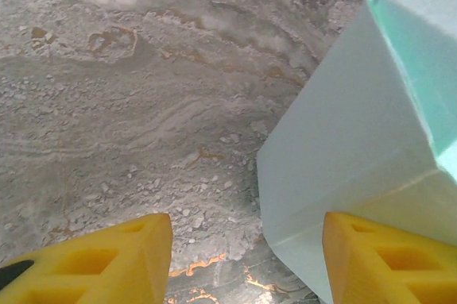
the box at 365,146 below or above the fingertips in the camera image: above
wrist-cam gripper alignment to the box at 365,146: right by 3.1 cm; up by 2.9 cm
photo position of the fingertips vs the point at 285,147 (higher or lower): lower
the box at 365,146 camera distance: 8.0 cm
